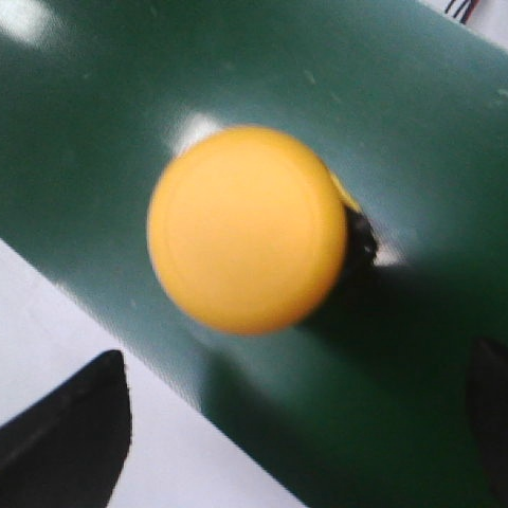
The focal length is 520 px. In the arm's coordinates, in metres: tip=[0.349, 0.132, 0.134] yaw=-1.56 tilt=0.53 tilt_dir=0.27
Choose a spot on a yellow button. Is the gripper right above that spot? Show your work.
Yellow button: at (248, 216)
Where the gripper would land: (324, 365)
Gap right in the picture ≈ -0.003 m
Gap up in the picture ≈ 0.032 m
Picture right, in the arm's axes = (cos(yaw), sin(yaw)) = (cos(-1.56), sin(-1.56)) = (0.011, -1.000)
Picture up, in the arm's axes = (-sin(yaw), cos(yaw)) = (1.000, 0.011)
Move = gap right × picture right + gap up × picture up = -0.003 × (0.011, -1.000) + 0.032 × (1.000, 0.011) = (0.032, 0.003) m
Goal = tip + move = (0.349, 0.132) + (0.032, 0.003) = (0.381, 0.135) m
Length of the move = √(0.032² + 0.003²) = 0.032 m
Lined up (within 0.02 m)? 0.032 ≥ 0.02, so no
